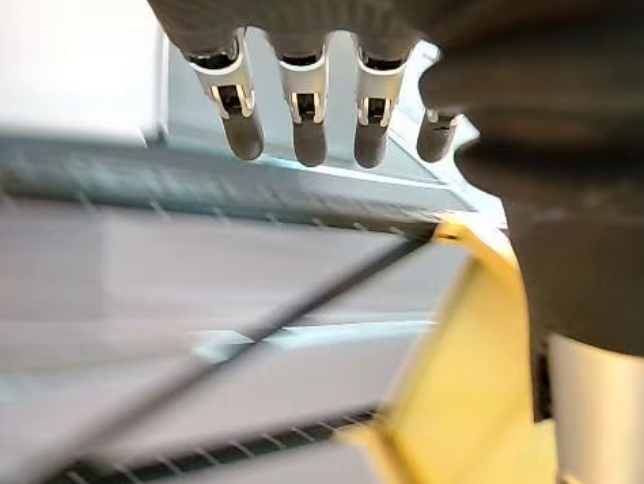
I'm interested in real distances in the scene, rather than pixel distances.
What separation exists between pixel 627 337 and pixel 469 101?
0.196 feet

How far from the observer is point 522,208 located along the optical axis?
0.075 metres

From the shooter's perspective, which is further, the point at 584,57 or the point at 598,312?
the point at 598,312

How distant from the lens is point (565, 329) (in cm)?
8.7

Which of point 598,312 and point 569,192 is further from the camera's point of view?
point 598,312

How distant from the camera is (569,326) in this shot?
0.086 meters

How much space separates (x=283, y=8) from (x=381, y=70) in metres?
0.066

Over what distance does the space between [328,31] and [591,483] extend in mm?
127

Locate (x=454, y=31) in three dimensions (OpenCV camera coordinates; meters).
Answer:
(0.022, -0.034, 0.064)

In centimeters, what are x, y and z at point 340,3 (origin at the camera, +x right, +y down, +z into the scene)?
(0.4, -4.5, 7.5)

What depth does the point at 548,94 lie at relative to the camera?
0.183 feet

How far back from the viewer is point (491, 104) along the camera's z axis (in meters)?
0.066

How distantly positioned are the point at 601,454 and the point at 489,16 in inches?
4.07

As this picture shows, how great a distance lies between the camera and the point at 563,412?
3.88 inches

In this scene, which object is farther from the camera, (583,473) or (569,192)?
(583,473)

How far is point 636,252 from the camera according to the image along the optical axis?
0.207ft

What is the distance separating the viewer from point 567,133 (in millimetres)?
60

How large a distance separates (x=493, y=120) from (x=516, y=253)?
3.1 cm

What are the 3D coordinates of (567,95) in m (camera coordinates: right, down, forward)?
(0.034, -0.020, 0.054)

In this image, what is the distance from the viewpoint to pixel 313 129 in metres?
0.199
